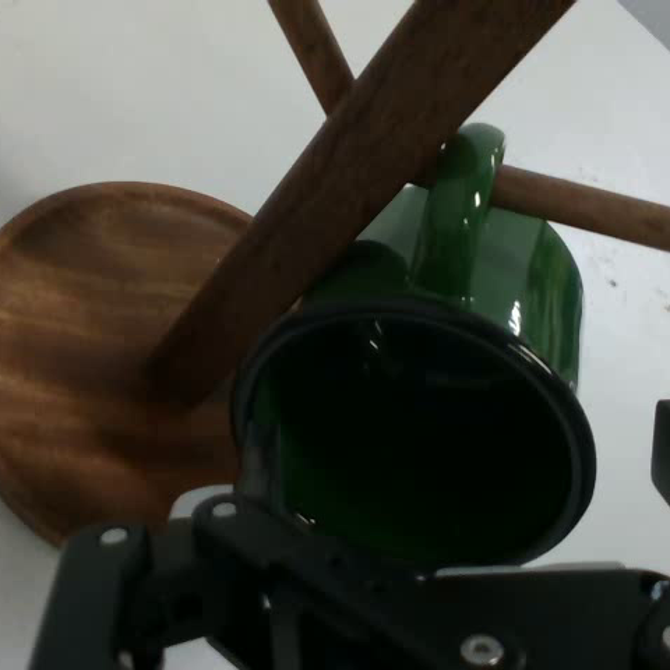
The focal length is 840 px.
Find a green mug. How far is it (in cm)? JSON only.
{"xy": [437, 419], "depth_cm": 25.9}
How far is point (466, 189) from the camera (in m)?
0.192
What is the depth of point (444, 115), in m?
0.181
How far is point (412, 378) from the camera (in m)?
0.261
